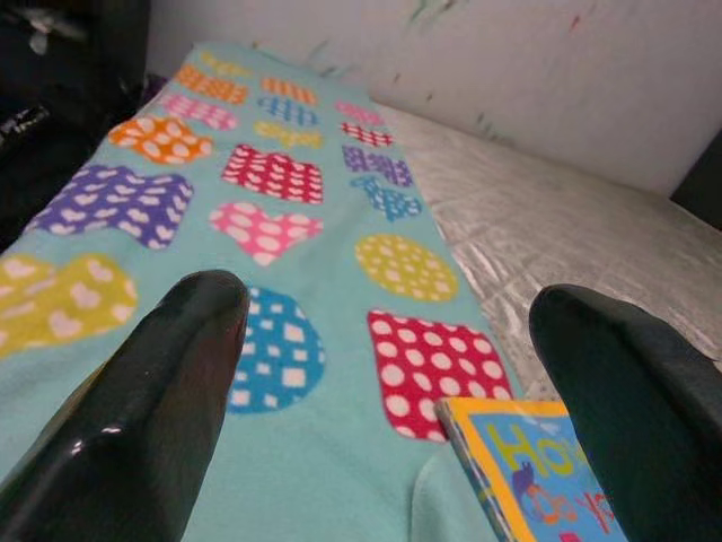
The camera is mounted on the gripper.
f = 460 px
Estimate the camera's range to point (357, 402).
33.6 centimetres, roughly.

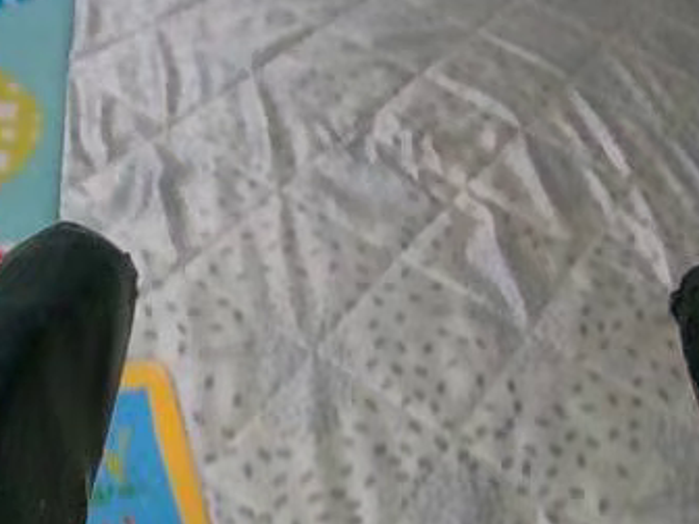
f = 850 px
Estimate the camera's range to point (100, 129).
56.9 centimetres, roughly.

